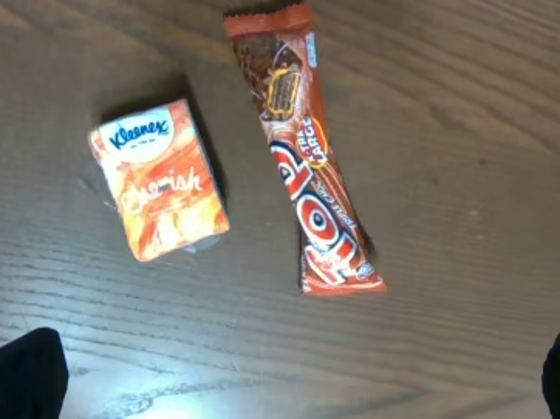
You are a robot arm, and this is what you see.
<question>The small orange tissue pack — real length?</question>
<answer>72 mm</answer>
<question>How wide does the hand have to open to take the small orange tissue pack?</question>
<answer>51 mm</answer>
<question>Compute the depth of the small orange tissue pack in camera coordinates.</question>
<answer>256 mm</answer>
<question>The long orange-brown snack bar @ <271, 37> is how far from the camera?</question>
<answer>278 mm</answer>
